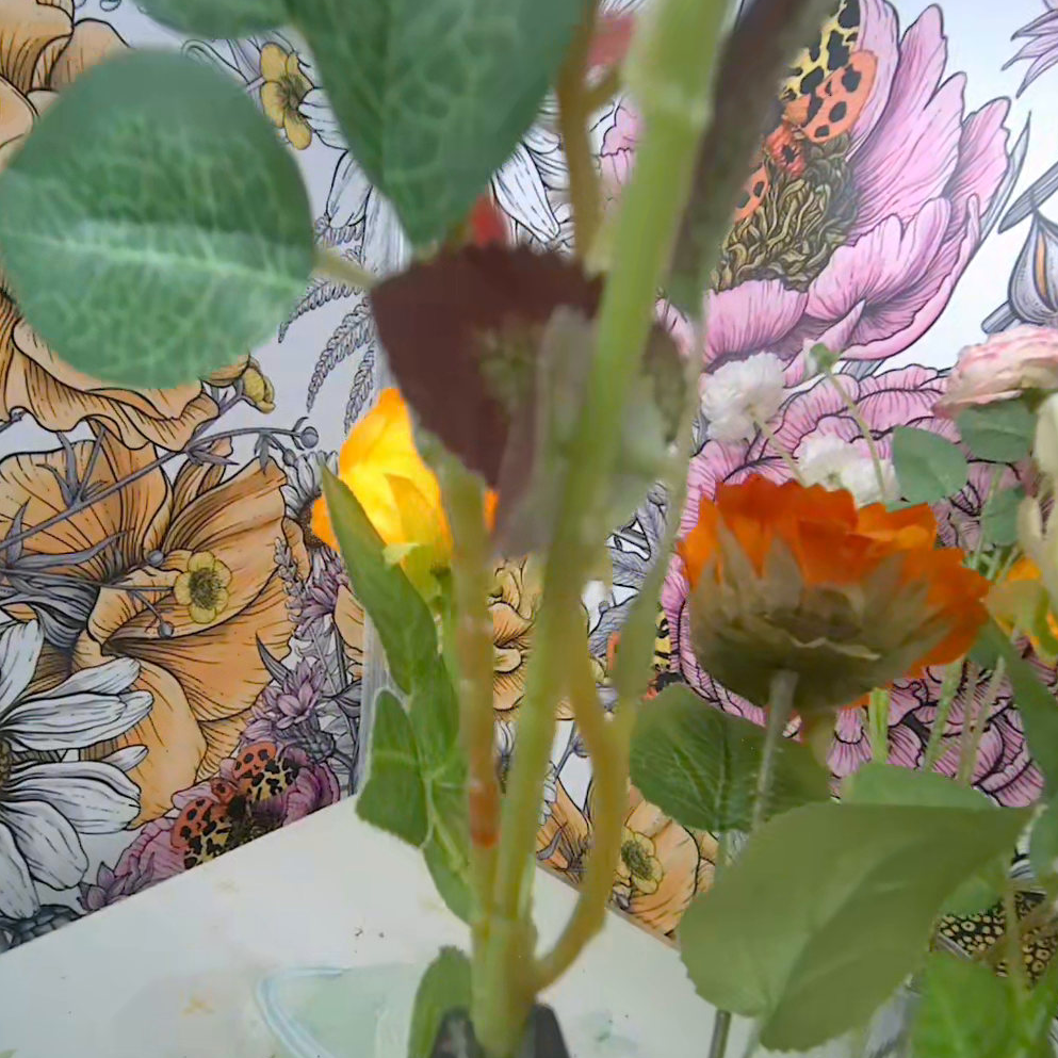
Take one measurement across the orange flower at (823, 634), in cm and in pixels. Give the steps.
True span ≈ 6.0 cm
Endpoints: (809, 710), (849, 495)
Span in the image = √((849 - 809)² + (710 - 495)²) = 219 px
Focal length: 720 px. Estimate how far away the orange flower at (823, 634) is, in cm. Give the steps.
Depth = focal length · true span / span in the image = 720 · 6.0 / 219 = 19.7 cm
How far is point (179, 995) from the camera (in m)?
0.55
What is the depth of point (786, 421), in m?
0.56
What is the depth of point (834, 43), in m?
0.50
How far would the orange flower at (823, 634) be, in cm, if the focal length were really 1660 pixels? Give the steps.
Depth = focal length · true span / span in the image = 1660 · 6.0 / 219 = 45.5 cm
